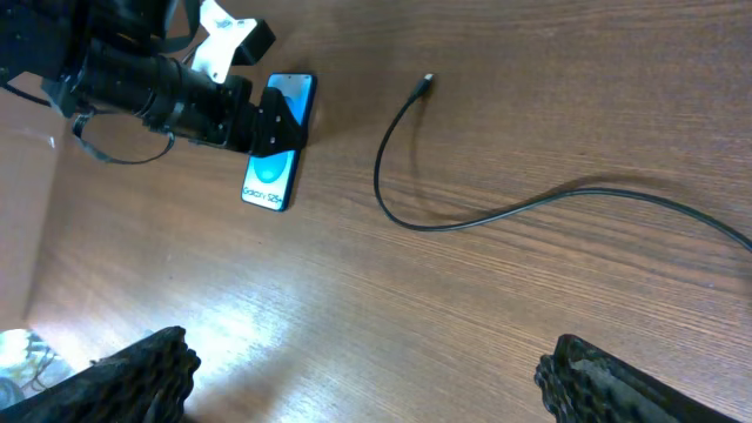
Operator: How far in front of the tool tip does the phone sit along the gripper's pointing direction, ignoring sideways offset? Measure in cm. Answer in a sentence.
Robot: That'd be 34.3 cm.
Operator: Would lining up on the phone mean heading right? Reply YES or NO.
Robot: NO
